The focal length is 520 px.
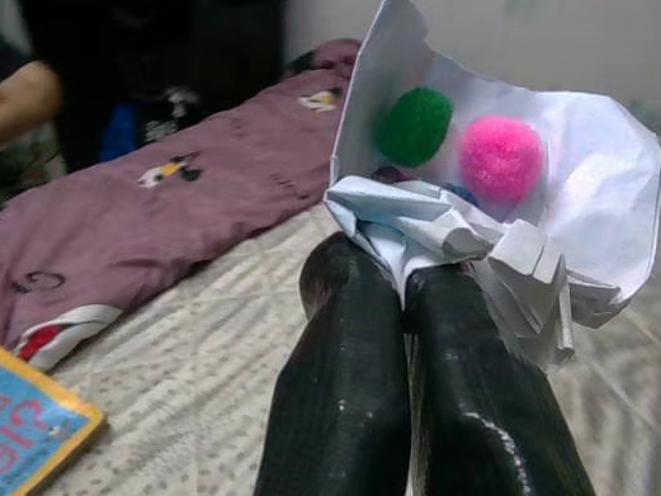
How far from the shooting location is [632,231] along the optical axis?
0.375 feet

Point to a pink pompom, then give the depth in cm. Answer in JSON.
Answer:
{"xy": [500, 157], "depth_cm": 12.2}

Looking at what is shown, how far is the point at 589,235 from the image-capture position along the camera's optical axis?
0.382ft

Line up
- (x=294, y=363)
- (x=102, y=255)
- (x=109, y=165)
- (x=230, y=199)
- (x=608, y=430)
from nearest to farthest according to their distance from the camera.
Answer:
(x=294, y=363), (x=608, y=430), (x=102, y=255), (x=230, y=199), (x=109, y=165)

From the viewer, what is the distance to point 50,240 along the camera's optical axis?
2.300 feet

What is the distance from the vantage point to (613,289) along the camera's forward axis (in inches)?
4.10

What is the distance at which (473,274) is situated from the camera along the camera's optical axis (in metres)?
0.09

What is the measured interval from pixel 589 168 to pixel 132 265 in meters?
0.59

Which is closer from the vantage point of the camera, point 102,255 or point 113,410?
point 113,410

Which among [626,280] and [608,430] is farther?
[608,430]

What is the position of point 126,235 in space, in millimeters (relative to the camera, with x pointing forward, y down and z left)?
(706, -18, 275)

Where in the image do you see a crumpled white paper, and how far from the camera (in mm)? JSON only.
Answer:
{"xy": [555, 192], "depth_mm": 128}

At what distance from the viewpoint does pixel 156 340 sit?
56.3 cm

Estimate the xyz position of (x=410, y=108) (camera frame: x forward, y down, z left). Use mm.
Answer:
(121, -33, -19)

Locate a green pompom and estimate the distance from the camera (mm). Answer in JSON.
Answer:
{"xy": [414, 127], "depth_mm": 120}

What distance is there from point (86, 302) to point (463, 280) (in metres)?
0.57

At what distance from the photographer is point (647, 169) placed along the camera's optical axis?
123mm

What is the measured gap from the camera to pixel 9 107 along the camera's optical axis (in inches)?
43.92

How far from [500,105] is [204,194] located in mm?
720

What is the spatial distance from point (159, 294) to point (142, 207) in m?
0.20
